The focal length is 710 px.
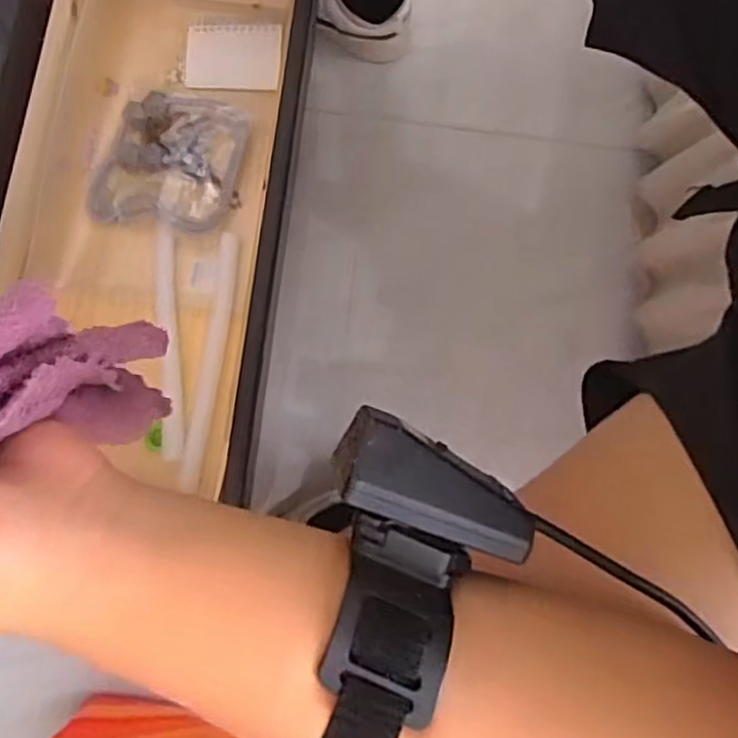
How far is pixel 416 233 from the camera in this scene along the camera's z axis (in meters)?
0.899

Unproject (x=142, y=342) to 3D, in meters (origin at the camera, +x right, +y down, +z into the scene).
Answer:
(-0.106, -0.014, 0.326)

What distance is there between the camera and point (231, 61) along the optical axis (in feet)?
2.273

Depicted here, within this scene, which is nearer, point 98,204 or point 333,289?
point 98,204

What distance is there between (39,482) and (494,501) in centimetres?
15.1

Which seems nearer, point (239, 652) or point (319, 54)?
point (239, 652)

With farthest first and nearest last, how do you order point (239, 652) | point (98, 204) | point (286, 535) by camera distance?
point (98, 204)
point (286, 535)
point (239, 652)

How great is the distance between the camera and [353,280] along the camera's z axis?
35.35 inches

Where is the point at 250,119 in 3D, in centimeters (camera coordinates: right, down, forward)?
(-12.0, -25.1, 67.3)

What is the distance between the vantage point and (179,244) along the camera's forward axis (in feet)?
2.251

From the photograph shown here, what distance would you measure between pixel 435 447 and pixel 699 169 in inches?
23.04

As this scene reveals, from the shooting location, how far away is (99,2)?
2.140 feet

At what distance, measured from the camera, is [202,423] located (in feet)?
2.206

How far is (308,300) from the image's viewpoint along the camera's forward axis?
0.891m

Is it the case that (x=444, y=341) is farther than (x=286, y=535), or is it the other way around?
(x=444, y=341)

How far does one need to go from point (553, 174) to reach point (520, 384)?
0.260m

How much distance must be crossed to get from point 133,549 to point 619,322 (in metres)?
0.752

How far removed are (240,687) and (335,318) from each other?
2.230 feet

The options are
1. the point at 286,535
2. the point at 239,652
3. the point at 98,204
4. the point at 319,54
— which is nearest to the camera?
the point at 239,652

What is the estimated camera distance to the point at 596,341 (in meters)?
0.884

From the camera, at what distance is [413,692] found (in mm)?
240

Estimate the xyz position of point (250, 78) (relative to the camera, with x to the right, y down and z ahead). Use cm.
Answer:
(-12.6, -30.8, 69.9)

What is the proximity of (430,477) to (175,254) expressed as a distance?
1.631 ft
